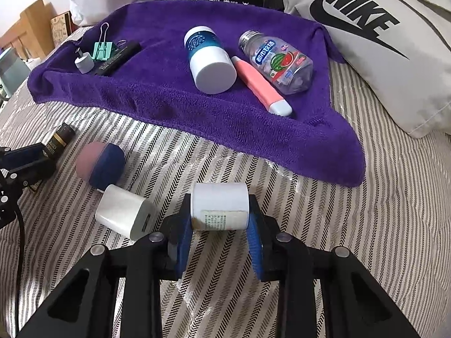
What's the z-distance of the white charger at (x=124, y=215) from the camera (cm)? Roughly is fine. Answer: 10 cm, roughly.
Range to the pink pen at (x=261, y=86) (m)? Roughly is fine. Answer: The camera is 0.16 m from the pink pen at (x=261, y=86).
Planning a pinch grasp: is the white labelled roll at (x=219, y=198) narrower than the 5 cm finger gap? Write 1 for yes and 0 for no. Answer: 1
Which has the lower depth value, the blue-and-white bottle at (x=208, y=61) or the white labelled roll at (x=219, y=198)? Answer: It's the white labelled roll.
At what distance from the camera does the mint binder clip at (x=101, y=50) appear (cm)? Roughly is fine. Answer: Depth: 20 cm.
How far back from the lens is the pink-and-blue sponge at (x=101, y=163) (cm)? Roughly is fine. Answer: 12 cm.
